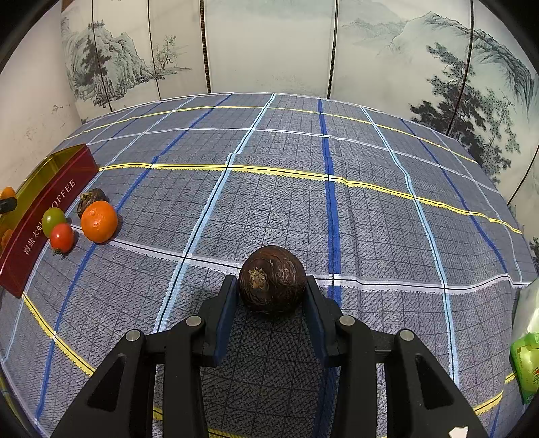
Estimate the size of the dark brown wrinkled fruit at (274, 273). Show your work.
Real span ≈ 3.7 cm
Edges: (262, 313), (282, 247)
Span in pixels = √((282 − 262)² + (313 − 247)²) = 69 px
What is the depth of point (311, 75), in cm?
60.6
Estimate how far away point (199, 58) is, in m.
0.61
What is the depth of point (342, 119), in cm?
31.5
